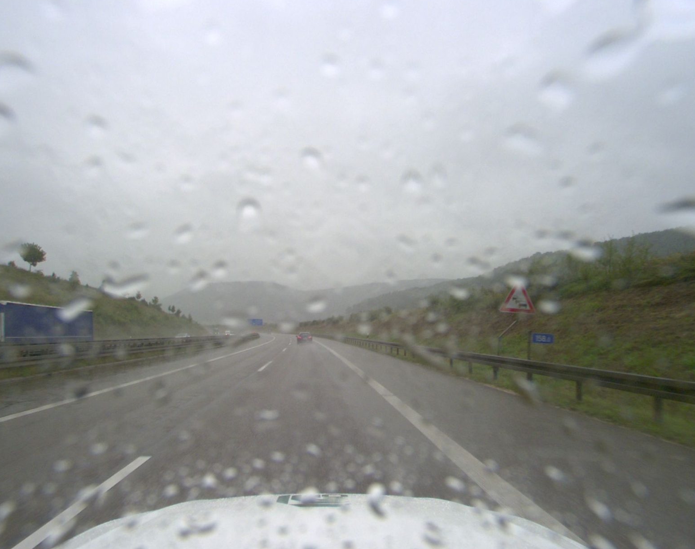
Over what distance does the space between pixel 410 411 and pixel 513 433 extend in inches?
84.2

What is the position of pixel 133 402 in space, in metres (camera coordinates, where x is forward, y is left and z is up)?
(8.94, 4.79, -2.77)

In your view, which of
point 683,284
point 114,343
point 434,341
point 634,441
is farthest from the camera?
point 434,341

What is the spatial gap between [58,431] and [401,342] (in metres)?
37.9

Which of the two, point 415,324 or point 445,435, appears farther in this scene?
point 415,324

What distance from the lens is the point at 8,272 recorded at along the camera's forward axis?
12368mm

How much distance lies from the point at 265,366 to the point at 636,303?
14643mm

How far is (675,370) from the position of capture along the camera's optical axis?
37.1 feet

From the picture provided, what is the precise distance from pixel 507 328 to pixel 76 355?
17491 millimetres

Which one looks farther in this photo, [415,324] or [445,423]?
[415,324]

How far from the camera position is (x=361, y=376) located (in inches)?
570

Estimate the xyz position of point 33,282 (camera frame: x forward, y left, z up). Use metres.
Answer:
(12.77, 9.88, -0.22)

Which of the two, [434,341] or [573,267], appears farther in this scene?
[434,341]

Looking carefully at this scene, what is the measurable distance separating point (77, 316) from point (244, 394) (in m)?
37.5

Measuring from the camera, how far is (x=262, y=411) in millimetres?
8199

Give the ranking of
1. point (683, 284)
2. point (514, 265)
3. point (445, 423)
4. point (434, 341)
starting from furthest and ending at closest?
point (434, 341) > point (683, 284) > point (514, 265) > point (445, 423)

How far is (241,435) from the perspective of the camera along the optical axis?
238 inches

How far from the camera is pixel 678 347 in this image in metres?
12.3

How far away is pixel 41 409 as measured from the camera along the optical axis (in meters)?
8.18

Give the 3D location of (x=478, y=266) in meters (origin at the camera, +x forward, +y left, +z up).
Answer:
(13.78, -3.87, 0.17)

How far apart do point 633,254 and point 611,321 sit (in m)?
4.49

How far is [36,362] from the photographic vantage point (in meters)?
15.2

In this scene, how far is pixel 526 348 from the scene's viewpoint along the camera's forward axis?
448 inches
